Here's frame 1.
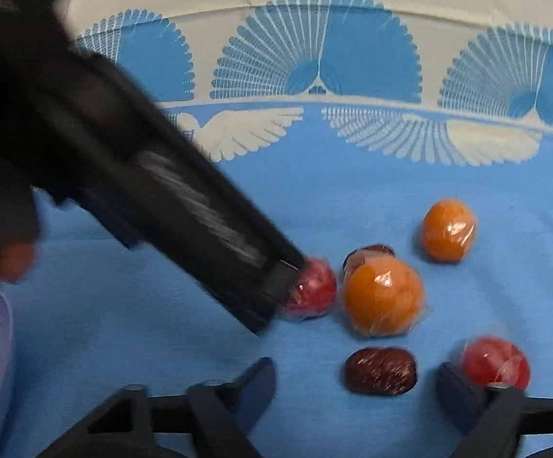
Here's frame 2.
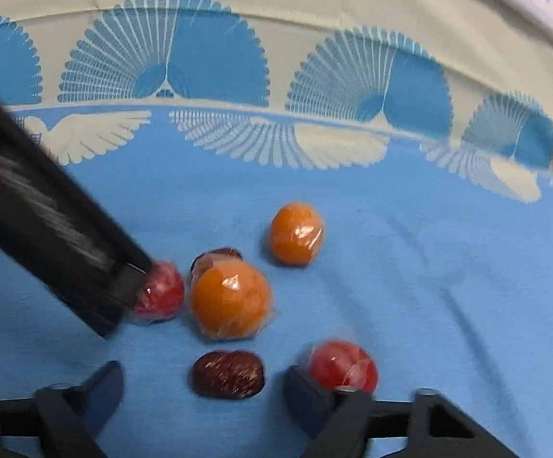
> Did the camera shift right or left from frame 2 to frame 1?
left
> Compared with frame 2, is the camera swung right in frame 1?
no
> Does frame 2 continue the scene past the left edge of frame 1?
no
